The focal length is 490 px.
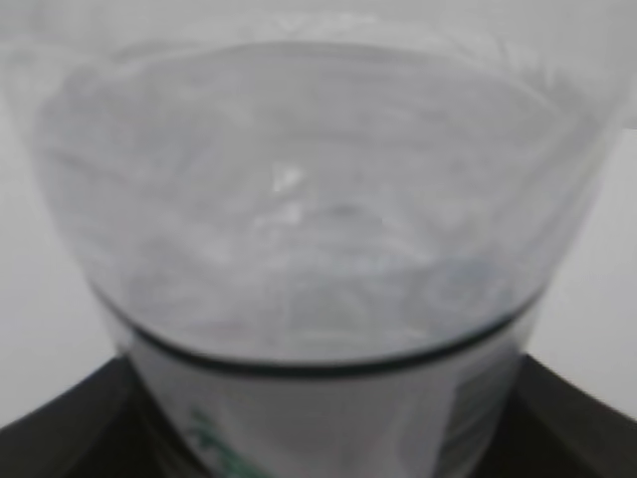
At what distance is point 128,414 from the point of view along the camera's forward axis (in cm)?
7.8

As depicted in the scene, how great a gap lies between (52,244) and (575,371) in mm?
244

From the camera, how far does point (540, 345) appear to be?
0.19m

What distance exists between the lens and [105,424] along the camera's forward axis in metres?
0.07

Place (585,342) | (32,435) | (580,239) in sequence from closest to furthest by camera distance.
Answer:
(32,435), (585,342), (580,239)

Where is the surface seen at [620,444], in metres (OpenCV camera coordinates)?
(0.039, 0.029, 0.065)

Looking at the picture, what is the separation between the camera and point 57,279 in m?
0.23

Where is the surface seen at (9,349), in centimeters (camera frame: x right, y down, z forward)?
(-12.5, 5.1, 19.7)

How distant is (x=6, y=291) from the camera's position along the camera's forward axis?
223mm

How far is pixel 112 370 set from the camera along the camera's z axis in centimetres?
8.5

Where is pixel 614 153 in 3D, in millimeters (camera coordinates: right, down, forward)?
(185, -42, 311)

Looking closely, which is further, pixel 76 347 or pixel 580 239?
pixel 580 239

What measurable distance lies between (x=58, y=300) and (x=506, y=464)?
0.20m

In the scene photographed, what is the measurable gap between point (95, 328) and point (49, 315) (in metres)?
0.02

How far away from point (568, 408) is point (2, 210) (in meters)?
0.29

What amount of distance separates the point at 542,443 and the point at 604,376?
0.13 m

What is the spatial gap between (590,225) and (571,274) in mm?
44

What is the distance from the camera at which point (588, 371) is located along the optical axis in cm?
18.3

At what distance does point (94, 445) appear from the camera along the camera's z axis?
0.07 meters

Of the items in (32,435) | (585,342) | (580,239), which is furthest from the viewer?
(580,239)

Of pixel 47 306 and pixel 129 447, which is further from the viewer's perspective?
pixel 47 306

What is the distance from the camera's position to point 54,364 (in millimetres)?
190

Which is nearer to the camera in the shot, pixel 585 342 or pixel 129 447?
pixel 129 447
